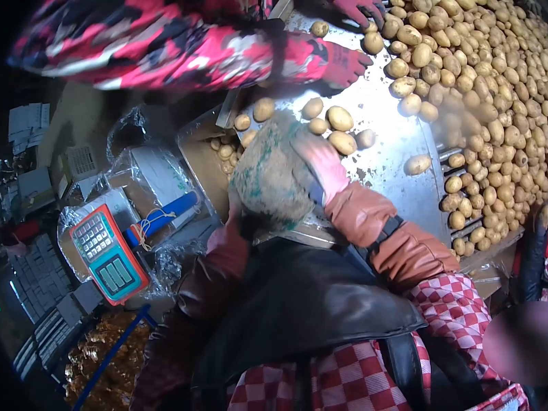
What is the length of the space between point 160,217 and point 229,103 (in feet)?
1.52

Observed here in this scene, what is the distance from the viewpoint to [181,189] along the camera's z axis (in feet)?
3.13

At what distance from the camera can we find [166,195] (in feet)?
2.71

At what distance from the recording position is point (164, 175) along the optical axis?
0.87 meters

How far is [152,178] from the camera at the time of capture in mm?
785

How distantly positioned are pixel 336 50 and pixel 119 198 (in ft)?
3.00

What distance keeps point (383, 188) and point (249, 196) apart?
0.32 meters

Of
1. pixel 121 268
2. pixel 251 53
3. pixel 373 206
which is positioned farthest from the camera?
pixel 121 268

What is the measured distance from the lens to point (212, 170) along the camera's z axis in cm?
73.5

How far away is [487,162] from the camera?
1.071 feet

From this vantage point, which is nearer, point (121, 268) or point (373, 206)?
point (373, 206)

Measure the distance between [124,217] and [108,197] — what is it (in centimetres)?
12.0

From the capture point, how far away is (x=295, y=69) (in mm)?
275

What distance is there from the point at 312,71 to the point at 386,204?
0.866 ft

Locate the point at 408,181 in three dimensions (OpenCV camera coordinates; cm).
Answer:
(32.6, -5.9, 43.9)

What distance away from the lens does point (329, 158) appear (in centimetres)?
38.5

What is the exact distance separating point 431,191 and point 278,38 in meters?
0.49

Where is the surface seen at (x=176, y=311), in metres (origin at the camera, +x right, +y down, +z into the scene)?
(-0.182, 0.189, 0.317)

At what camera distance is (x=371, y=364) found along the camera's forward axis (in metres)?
0.11

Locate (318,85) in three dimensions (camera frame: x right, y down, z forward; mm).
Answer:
(91, -267, 403)

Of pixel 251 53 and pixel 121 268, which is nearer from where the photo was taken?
pixel 251 53

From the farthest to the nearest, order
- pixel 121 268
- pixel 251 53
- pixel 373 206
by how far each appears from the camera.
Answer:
pixel 121 268, pixel 373 206, pixel 251 53
